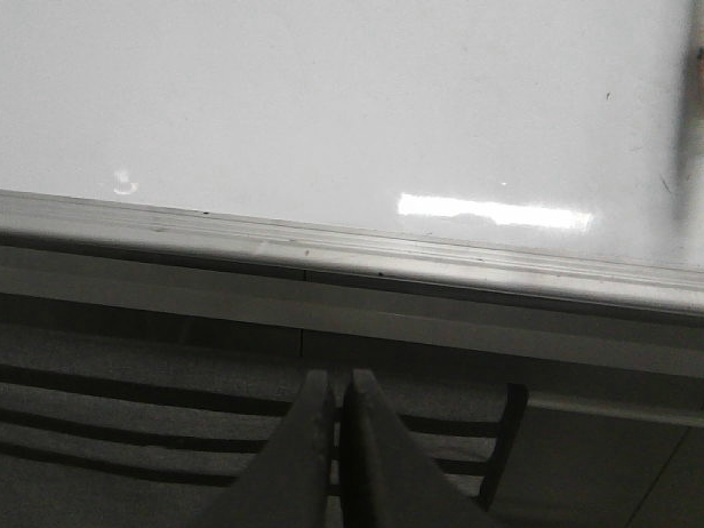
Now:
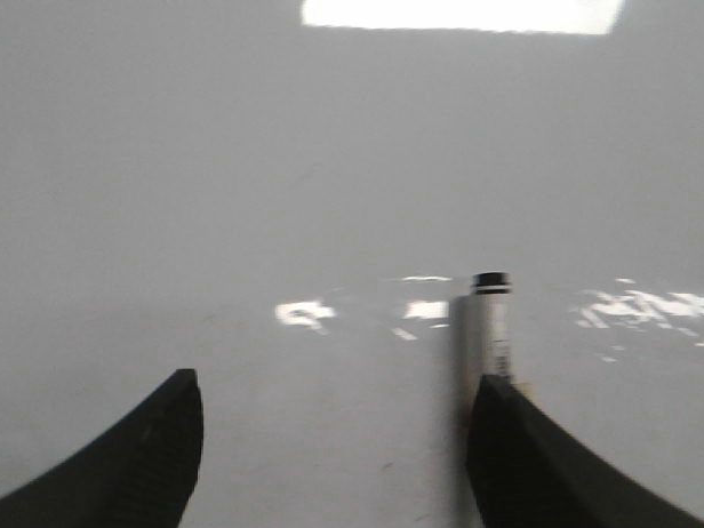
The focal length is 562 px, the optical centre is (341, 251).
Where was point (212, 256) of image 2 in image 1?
out of view
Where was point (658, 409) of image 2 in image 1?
out of view
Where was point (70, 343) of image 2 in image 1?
out of view
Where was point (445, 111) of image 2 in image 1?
out of view
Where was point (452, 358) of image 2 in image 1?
out of view
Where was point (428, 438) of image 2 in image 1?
[655, 73]
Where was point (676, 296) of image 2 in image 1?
out of view
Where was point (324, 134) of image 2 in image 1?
out of view
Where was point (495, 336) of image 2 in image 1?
out of view
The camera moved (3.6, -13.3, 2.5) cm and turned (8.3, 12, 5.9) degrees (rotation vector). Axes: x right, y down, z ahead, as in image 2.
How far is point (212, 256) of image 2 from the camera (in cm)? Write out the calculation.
Same point in image 1: out of view, so can't triangulate
Depth by eye ~ 24.7 cm
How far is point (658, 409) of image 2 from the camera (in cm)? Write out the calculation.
Same point in image 1: out of view, so can't triangulate
Depth by eye ~ 26.7 cm
